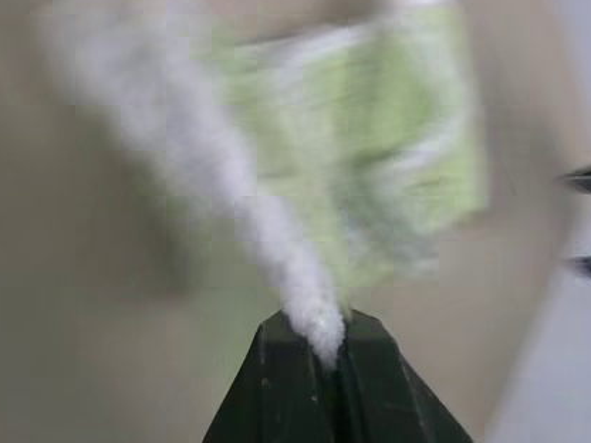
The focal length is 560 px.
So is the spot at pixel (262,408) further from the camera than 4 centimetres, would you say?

Yes

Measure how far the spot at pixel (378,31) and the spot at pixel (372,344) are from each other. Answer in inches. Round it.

8 inches

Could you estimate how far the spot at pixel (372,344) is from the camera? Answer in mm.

77 millimetres

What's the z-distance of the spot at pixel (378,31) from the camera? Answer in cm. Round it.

25 centimetres

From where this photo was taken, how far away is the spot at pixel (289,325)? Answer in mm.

82 millimetres

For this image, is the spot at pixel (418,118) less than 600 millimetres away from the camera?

Yes

